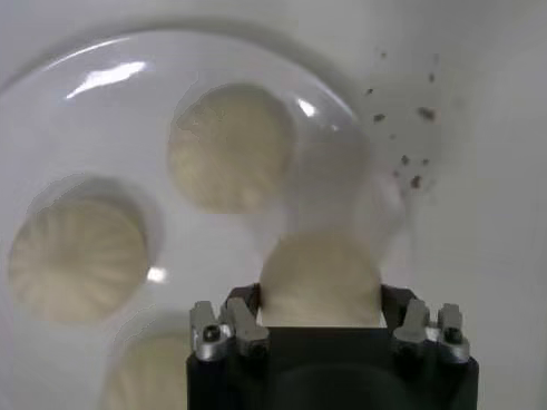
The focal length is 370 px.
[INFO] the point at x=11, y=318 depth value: 25.8 centimetres.
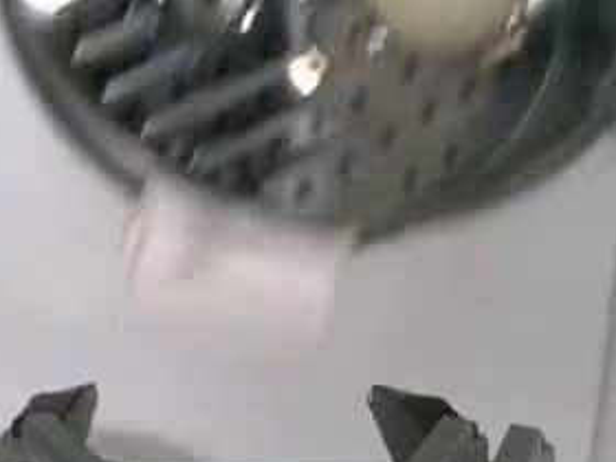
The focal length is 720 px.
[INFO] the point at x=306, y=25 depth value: 35.1 centimetres.
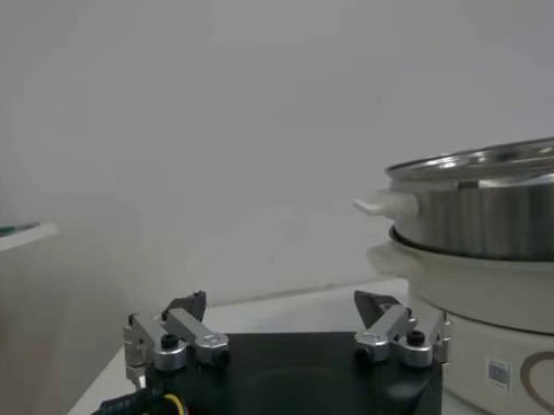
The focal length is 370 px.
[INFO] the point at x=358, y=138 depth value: 67.0 centimetres.
